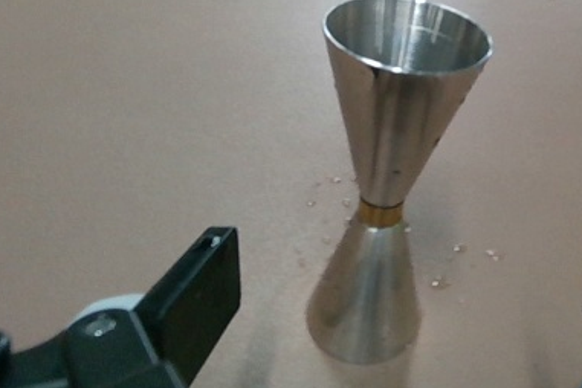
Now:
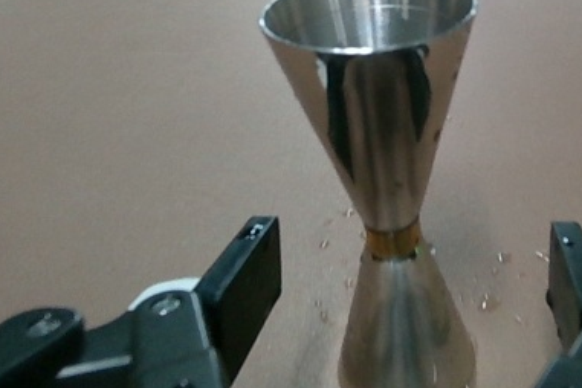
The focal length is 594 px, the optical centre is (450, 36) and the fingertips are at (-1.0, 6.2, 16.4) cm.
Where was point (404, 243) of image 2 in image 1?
[389, 218]
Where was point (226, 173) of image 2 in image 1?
[235, 122]
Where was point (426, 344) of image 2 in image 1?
[385, 303]
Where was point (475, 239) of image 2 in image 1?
[440, 227]
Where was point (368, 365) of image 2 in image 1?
[335, 308]
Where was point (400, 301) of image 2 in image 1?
[373, 264]
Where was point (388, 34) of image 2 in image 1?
[417, 51]
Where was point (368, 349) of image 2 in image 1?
[339, 295]
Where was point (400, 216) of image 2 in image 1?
[391, 196]
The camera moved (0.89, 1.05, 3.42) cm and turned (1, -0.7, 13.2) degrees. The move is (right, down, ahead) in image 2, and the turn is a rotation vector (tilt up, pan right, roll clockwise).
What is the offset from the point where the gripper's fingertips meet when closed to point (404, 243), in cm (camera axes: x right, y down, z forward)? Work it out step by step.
Match in image 1: (389, 218)
Lens distortion: small
Corrected for the turn = (389, 218) rotated by (-1, 0.7, -13.2) degrees = (440, 238)
Disparity in x = 440 - 404 = 36 px
Pixels from centre = 440 - 450 = -10 px
Depth = (focal length × move right - pixels from centre × move ahead) / disparity = (594 × 0.89 - (-10) × 3.42) / 36 = (528.66 - (-34.2)) / 36 = 562.86 / 36 = 15.6 cm
Right of the camera = (x - centre x) × depth / focal length = (404 - 450) × 15.6 / 594 = -1.2 cm
Down from the camera = (y - centre y) × depth / focal length = (243 - 36) × 15.6 / 594 = 5.4 cm
From the fingertips = (right, down, depth) - fingertips = (-1.2, 5.4, 15.6) - (-1.0, 6.2, 16.4) = (-0.2, -0.8, -0.8) cm
Is that point where the fingertips would close? yes
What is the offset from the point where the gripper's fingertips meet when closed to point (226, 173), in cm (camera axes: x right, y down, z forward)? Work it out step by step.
Match in image 1: (235, 122)
Lens distortion: small
Corrected for the turn = (235, 122) rotated by (-1, 0.7, -13.2) degrees = (269, 178)
Disparity in x = 269 - 226 = 43 px
Pixels from centre = 269 - 450 = -181 px
Depth = (focal length × move right - pixels from centre × move ahead) / disparity = (594 × 0.89 - (-181) × 3.42) / 43 = (528.66 - (-619.02)) / 43 = 1147.68 / 43 = 26.7 cm
Right of the camera = (x - centre x) × depth / focal length = (226 - 450) × 26.7 / 594 = -10.1 cm
Down from the camera = (y - centre y) × depth / focal length = (173 - 36) × 26.7 / 594 = 6.2 cm
From the fingertips = (right, down, depth) - fingertips = (-10.1, 6.2, 26.7) - (-1.0, 6.2, 16.4) = (-9.1, 0.0, 10.3) cm
Is that point where the fingertips would close? no
